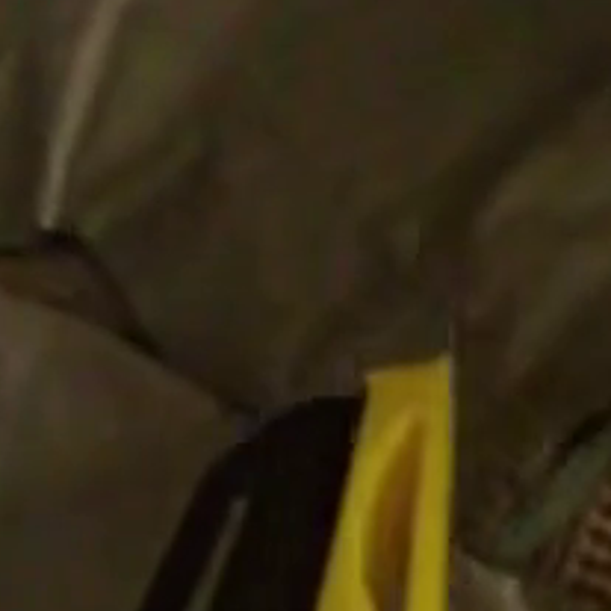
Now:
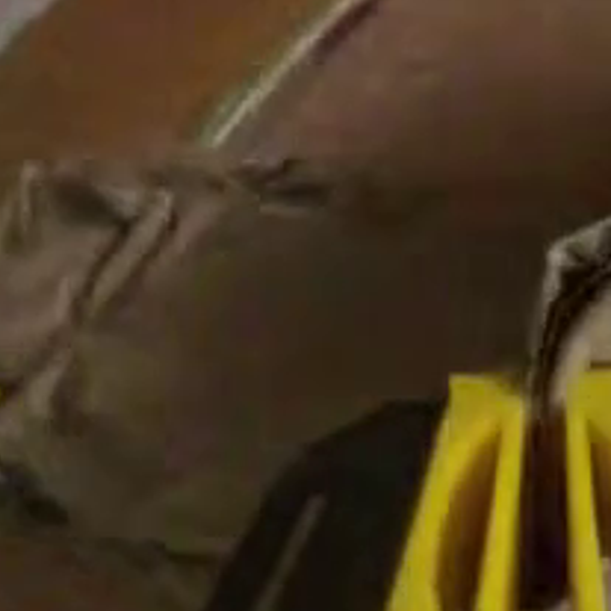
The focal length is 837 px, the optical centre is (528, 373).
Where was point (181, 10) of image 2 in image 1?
out of view
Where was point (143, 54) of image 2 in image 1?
out of view
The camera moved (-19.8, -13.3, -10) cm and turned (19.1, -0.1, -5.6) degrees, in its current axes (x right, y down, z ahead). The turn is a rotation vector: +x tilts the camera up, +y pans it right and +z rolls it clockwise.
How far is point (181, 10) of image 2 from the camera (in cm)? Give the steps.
Same point in image 1: out of view, so can't triangulate
Depth ≈ 128.3 cm
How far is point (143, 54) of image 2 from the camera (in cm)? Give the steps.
Same point in image 1: out of view, so can't triangulate
Depth ≈ 122.2 cm
